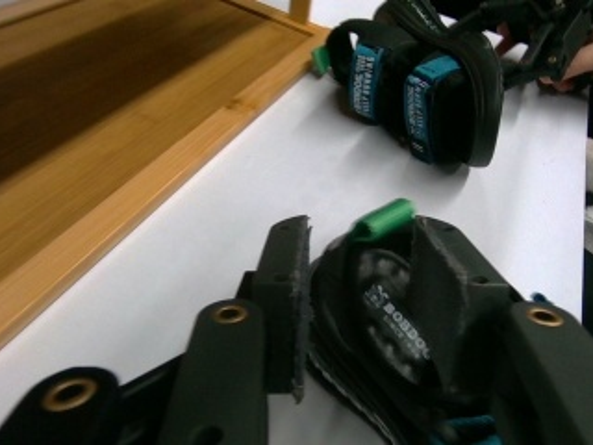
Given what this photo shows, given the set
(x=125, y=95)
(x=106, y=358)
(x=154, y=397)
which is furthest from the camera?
(x=125, y=95)

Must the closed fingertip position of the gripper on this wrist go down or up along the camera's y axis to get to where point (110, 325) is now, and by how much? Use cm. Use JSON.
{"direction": "down", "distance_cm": 4.0}

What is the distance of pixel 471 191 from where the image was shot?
27.8 cm

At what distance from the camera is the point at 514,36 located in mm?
364

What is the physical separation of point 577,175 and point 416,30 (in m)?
0.173

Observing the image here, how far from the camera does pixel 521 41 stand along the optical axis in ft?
1.170

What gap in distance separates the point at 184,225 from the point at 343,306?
0.119 meters

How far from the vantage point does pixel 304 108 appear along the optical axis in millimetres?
315

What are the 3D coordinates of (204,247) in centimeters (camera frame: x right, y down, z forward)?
(-4.9, 1.4, 22.4)

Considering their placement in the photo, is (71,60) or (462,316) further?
(71,60)

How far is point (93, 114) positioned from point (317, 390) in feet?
0.737

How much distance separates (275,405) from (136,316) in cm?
7.7

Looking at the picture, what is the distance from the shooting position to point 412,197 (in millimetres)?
267

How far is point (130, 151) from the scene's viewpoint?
25.7cm

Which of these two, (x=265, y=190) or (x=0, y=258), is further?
(x=265, y=190)

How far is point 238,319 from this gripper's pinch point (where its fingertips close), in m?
0.052

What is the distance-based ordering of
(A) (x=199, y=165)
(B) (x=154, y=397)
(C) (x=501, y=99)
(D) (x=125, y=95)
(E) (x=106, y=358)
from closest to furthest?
(B) (x=154, y=397)
(E) (x=106, y=358)
(C) (x=501, y=99)
(A) (x=199, y=165)
(D) (x=125, y=95)

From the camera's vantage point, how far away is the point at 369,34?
11.10 inches

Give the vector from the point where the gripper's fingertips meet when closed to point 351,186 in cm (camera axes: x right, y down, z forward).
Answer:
(1.9, -3.2, 15.4)

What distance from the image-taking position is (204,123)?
10.82 inches

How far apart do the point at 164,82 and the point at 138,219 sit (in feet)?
0.429

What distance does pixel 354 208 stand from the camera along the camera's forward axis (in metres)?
0.255

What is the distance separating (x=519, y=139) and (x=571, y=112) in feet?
0.308

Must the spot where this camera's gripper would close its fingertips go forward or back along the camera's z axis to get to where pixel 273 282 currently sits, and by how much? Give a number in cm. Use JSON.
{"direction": "back", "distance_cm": 3.6}

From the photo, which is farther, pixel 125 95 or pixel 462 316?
pixel 125 95

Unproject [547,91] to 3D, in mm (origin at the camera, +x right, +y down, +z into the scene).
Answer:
(253, -132, 385)

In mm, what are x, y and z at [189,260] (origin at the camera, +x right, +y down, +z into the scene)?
(-56, 20, 218)
